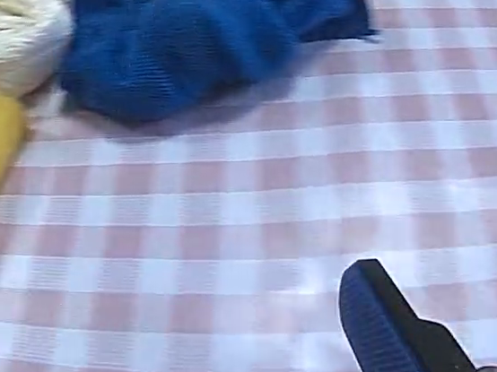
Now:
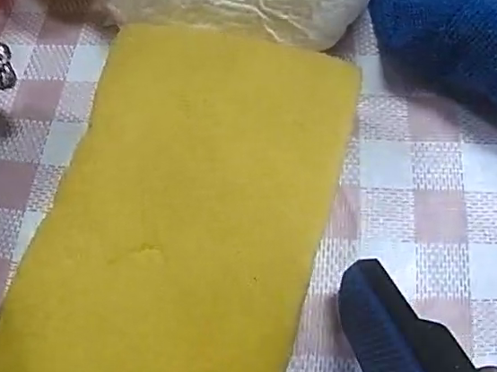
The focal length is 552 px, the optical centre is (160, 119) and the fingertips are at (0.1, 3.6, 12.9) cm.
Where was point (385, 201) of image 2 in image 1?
[39, 174]
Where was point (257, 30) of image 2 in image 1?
out of view
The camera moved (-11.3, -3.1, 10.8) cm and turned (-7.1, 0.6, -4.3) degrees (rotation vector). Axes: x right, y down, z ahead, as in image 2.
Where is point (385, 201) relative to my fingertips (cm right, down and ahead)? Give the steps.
Match in image 1: (39, 174)
Lens distortion: large, but it has little effect on this depth
With the camera's turn undone = (39, 174) rotated by (7.1, -0.6, 4.3) degrees = (32, 96)
Parallax in x = 32 − 385 = -353 px
Pixels from centre = 32 − 160 = -128 px
Depth = (focal length × move right − pixels from centre × move ahead) / parallax = (552 × (-11.3) − (-128) × 10.8) / (-353) = (-6237.6 − (-1382.4)) / (-353) = -4855.2 / (-353) = 13.8 cm
Right of the camera ≈ 6.0 cm
Down from the camera ≈ 2.2 cm
From the fingertips = (right, down, depth) − fingertips = (6.0, 2.2, 13.8) − (0.1, 3.6, 12.9) = (5.9, -1.4, 0.9) cm
Between the fingers? no
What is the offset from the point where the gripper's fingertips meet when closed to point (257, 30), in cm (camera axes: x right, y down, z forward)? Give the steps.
Match in image 1: out of view, so can't triangulate
Depth ≈ 13.9 cm
Right of the camera = (x − centre x) × depth / focal length = (257 − 160) × 13.9 / 552 = 2.4 cm
Down from the camera = (y − centre y) × depth / focal length = (30 − 119) × 13.9 / 552 = -2.2 cm
From the fingertips = (right, down, depth) − fingertips = (2.4, -2.2, 13.9) − (0.1, 3.6, 12.9) = (2.3, -5.8, 1.0) cm
Between the fingers? no
